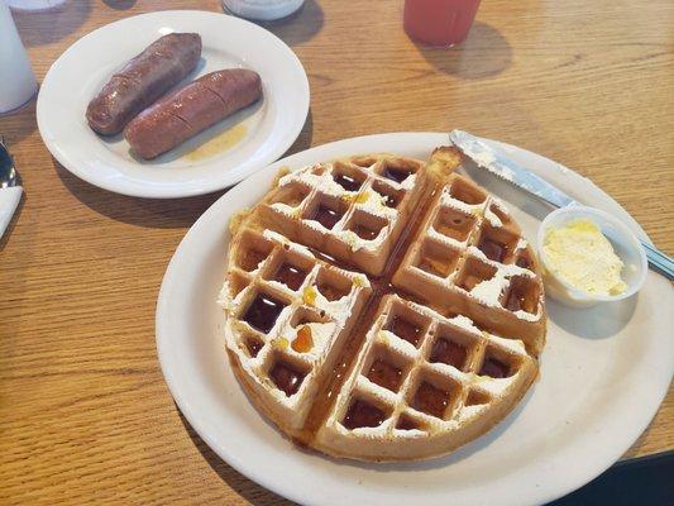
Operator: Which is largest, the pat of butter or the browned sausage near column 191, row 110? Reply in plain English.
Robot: That would be the browned sausage.
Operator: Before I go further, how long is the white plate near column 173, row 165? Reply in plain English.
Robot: It's 0.179 m long.
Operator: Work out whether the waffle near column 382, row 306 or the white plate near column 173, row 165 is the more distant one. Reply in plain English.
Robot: The white plate is deeper.
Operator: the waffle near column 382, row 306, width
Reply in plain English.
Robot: I'd put it at 0.174 m.
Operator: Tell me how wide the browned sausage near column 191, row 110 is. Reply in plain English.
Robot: I'd say 0.029 m.
